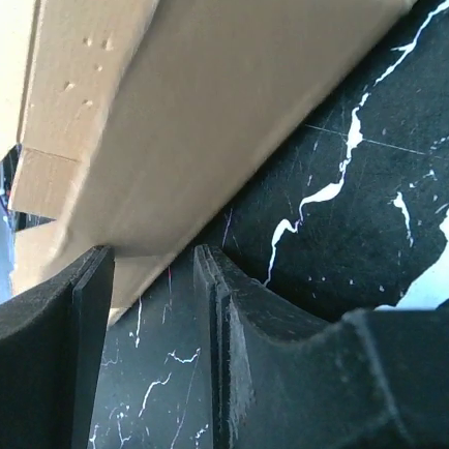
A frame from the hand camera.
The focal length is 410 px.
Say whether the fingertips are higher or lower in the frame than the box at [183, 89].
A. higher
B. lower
B
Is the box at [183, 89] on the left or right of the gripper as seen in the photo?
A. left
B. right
B
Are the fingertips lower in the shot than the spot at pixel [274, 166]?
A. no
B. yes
B
